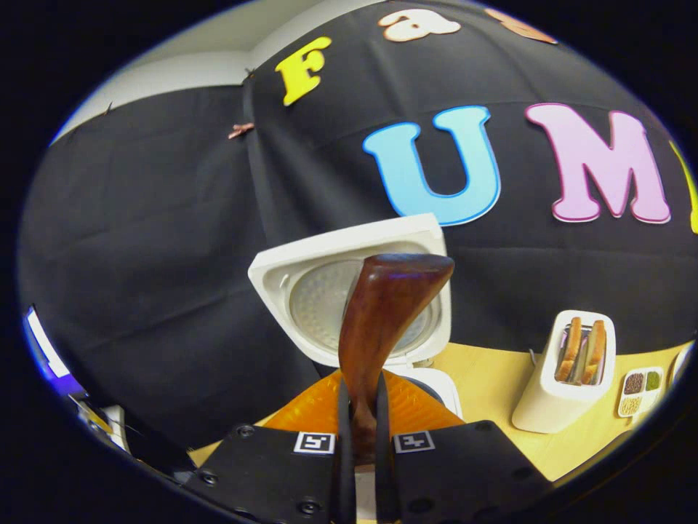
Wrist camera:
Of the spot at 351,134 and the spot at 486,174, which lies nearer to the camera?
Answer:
the spot at 486,174
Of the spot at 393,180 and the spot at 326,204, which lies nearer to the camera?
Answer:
the spot at 393,180
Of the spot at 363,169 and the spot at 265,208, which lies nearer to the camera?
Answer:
the spot at 363,169
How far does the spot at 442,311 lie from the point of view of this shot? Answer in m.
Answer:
0.234 m
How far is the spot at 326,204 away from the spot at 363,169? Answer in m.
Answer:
0.166 m
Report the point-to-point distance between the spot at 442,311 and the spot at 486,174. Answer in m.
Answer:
0.368 m
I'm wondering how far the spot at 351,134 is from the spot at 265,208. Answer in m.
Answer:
0.433 m
